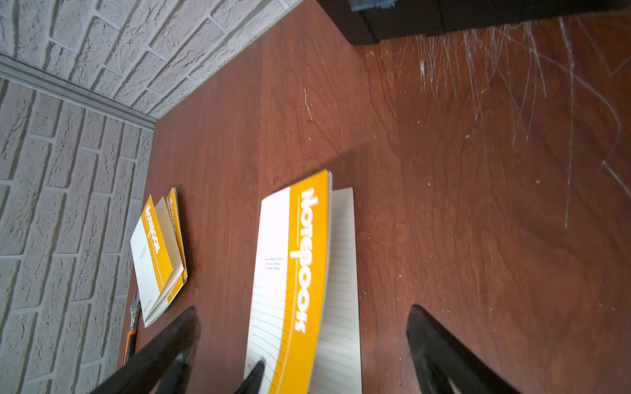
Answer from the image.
**What sideways direction in this view does the page at 341,273 need to be moved for it to be in line with the gripper?**
left

**For the cover at 293,273 to come in line with the fixed gripper, does it have to move right?**
yep

